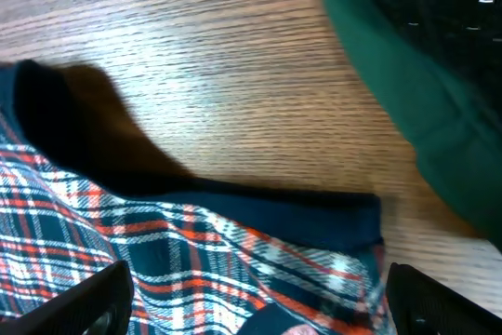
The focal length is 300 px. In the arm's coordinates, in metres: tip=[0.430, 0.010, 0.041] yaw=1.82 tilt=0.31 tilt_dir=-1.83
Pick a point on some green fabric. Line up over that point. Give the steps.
Green fabric: at (455, 140)
Where the gripper would land: (287, 231)
Offset right in the picture ≈ 0.058 m
Offset up in the picture ≈ 0.040 m
Picture right, in the arm's axes = (cos(yaw), sin(yaw)) = (cos(1.82), sin(1.82)) = (-0.247, 0.969)
Picture up, in the arm's axes = (-sin(yaw), cos(yaw)) = (-0.969, -0.247)
Move = offset right × picture right + offset up × picture up = 0.058 × (-0.247, 0.969) + 0.040 × (-0.969, -0.247) = (-0.053, 0.046) m
Goal = tip + move = (0.430, 0.010) + (-0.053, 0.046) = (0.377, 0.056) m
Distance to move = √((-0.053)² + 0.046²) = 0.070 m
Lined up before the move (within 0.02 m)? 0.070 ≥ 0.02, so no
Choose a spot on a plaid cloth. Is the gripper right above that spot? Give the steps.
Plaid cloth: at (204, 243)
Where the gripper would land: (287, 231)
Offset right in the picture ≈ -0.044 m
Offset up in the picture ≈ -0.020 m
Picture right, in the arm's axes = (cos(yaw), sin(yaw)) = (cos(1.82), sin(1.82)) = (-0.247, 0.969)
Picture up, in the arm's axes = (-sin(yaw), cos(yaw)) = (-0.969, -0.247)
Move = offset right × picture right + offset up × picture up = -0.044 × (-0.247, 0.969) + (-0.020) × (-0.969, -0.247) = (0.030, -0.038) m
Goal = tip + move = (0.430, 0.010) + (0.030, -0.038) = (0.460, -0.028) m
Distance to move = √(0.030² + (-0.038)²) = 0.048 m
Lined up (within 0.02 m)? 0.048 ≥ 0.02, so no
